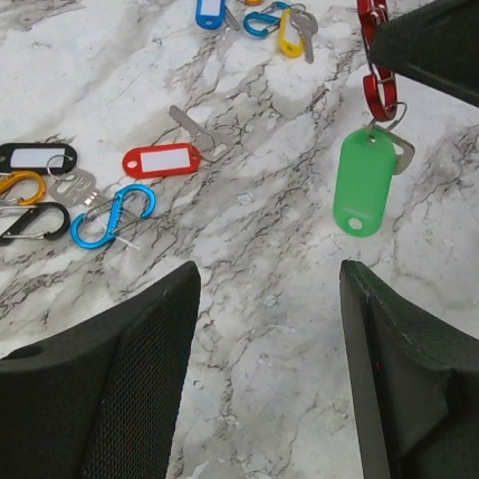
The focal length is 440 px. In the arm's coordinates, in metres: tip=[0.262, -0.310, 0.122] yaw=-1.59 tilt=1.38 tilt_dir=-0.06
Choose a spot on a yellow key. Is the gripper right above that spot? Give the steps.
Yellow key: pixel (289, 35)
Spot straight below the gripper: (239, 342)
Offset right in the image ≈ 0.027 m
Offset up in the image ≈ 0.240 m
Image right, in the arm's axes = (cos(yaw), sin(yaw)) = (cos(-1.59), sin(-1.59)) = (-0.019, -1.000)
Image up, in the arm's axes = (-sin(yaw), cos(yaw)) = (1.000, -0.019)
Move = offset right * image right + offset up * image up = 0.027 * (-0.019, -1.000) + 0.240 * (1.000, -0.019) = (0.239, -0.032) m
Target = tip + move = (0.262, -0.310) + (0.239, -0.032) = (0.501, -0.342) m
Length of the move = sqrt(0.239^2 + (-0.032)^2) = 0.241 m
Lined up (within 0.02 m)? 0.241 >= 0.02, so no
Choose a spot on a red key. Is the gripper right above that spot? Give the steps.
Red key: pixel (161, 160)
Spot straight below the gripper: (239, 342)
Offset right in the image ≈ -0.056 m
Offset up in the image ≈ 0.111 m
Image right, in the arm's axes = (cos(yaw), sin(yaw)) = (cos(-1.59), sin(-1.59)) = (-0.019, -1.000)
Image up, in the arm's axes = (-sin(yaw), cos(yaw)) = (1.000, -0.019)
Move = offset right * image right + offset up * image up = -0.056 * (-0.019, -1.000) + 0.111 * (1.000, -0.019) = (0.112, 0.054) m
Target = tip + move = (0.262, -0.310) + (0.112, 0.054) = (0.374, -0.256) m
Length of the move = sqrt(0.112^2 + 0.054^2) = 0.124 m
Lined up (within 0.02 m)? 0.124 >= 0.02, so no
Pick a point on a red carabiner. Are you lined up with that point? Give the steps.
Red carabiner: pixel (366, 19)
Spot straight below the gripper: (239, 342)
Offset right in the image ≈ 0.023 m
Offset up in the image ≈ 0.069 m
Image right, in the arm's axes = (cos(yaw), sin(yaw)) = (cos(-1.59), sin(-1.59)) = (-0.019, -1.000)
Image up, in the arm's axes = (-sin(yaw), cos(yaw)) = (1.000, -0.019)
Move = offset right * image right + offset up * image up = 0.023 * (-0.019, -1.000) + 0.069 * (1.000, -0.019) = (0.069, -0.024) m
Target = tip + move = (0.262, -0.310) + (0.069, -0.024) = (0.331, -0.334) m
Length of the move = sqrt(0.069^2 + (-0.024)^2) = 0.073 m
Lined up (within 0.02 m)? 0.073 >= 0.02, so no
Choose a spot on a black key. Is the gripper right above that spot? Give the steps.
Black key: pixel (31, 156)
Spot straight below the gripper: (239, 342)
Offset right in the image ≈ -0.132 m
Offset up in the image ≈ 0.104 m
Image right, in the arm's axes = (cos(yaw), sin(yaw)) = (cos(-1.59), sin(-1.59)) = (-0.019, -1.000)
Image up, in the arm's axes = (-sin(yaw), cos(yaw)) = (1.000, -0.019)
Move = offset right * image right + offset up * image up = -0.132 * (-0.019, -1.000) + 0.104 * (1.000, -0.019) = (0.107, 0.130) m
Target = tip + move = (0.262, -0.310) + (0.107, 0.130) = (0.369, -0.180) m
Length of the move = sqrt(0.107^2 + 0.130^2) = 0.168 m
Lined up (within 0.02 m)? 0.168 >= 0.02, so no
